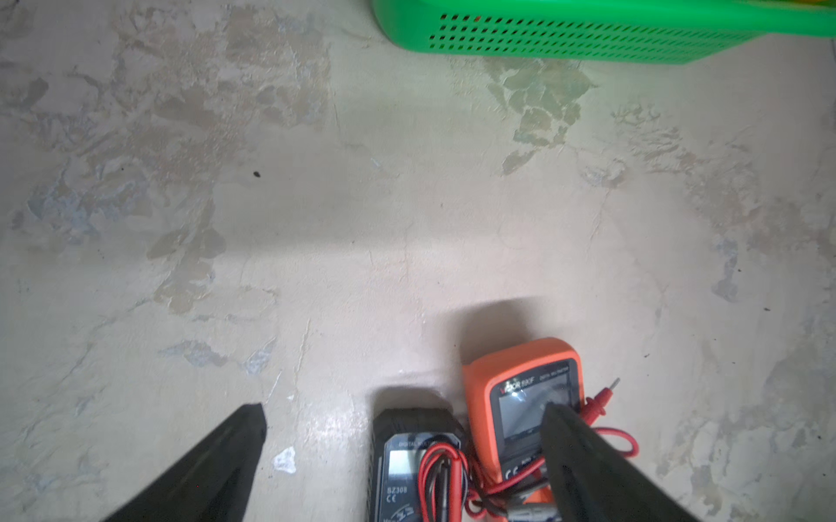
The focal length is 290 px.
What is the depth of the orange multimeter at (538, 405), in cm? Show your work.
Real size ≈ 8.0 cm
Edges: (470, 425), (583, 392)
Size in pixels = √((583 − 470)² + (425 − 392)²) = 118 px
Depth = focal length × real size / size in pixels = 290 × 8.0 / 118 = 19.7 cm
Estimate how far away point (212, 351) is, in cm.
19.7
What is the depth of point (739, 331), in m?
0.280
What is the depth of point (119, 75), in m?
0.189
